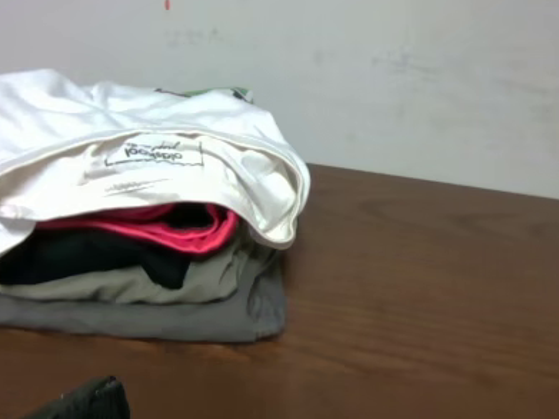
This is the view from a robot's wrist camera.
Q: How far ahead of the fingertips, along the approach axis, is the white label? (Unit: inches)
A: 8.2
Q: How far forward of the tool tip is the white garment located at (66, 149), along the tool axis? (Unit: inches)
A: 7.6
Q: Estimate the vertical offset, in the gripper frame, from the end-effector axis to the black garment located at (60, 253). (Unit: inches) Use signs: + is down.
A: 2.6
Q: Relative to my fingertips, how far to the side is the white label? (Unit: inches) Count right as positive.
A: -4.7
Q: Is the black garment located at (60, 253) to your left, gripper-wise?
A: Yes.
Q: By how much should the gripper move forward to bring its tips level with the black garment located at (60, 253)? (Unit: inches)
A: 7.1
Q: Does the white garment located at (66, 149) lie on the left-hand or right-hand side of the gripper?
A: left
